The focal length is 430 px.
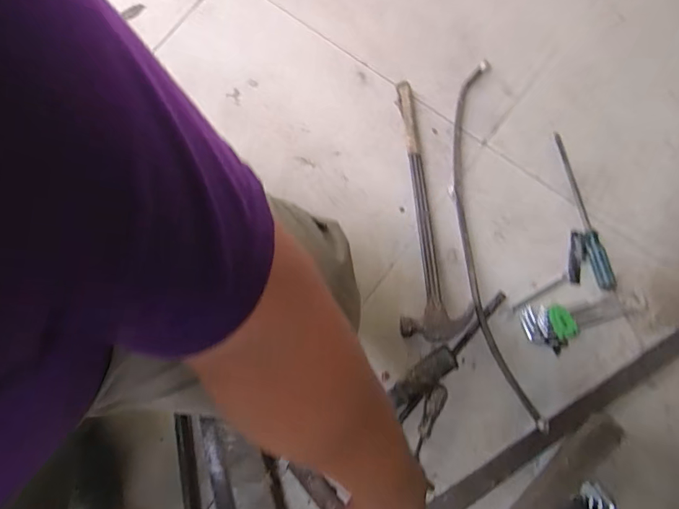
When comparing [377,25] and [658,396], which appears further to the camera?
[377,25]

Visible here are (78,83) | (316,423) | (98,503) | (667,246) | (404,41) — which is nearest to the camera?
(78,83)

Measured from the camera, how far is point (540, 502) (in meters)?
0.606

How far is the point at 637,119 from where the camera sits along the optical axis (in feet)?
2.390

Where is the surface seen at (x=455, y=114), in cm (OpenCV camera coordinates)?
(20.5, -24.7, 75.2)

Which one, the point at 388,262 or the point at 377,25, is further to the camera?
the point at 377,25

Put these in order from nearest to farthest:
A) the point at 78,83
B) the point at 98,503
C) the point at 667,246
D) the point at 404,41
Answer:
the point at 78,83 < the point at 98,503 < the point at 667,246 < the point at 404,41

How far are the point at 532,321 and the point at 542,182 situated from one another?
235 mm

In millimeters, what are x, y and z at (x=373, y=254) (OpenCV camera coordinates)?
(57, -1, 720)

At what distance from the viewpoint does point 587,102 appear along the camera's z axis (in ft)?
2.437

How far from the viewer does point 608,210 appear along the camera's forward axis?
0.712 m

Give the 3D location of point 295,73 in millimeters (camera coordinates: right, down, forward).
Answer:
(-80, -332, 783)

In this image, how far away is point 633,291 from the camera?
0.684 m

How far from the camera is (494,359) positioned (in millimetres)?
662

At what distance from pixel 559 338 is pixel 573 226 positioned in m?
0.188

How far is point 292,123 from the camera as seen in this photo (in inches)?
30.05

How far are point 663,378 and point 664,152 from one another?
369 mm

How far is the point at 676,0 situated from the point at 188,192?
101.4cm

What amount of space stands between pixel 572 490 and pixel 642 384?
19.2 cm

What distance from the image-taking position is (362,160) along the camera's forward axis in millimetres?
744

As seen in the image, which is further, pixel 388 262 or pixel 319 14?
pixel 319 14

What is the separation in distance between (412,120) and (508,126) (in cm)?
16.9

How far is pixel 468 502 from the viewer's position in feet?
2.039
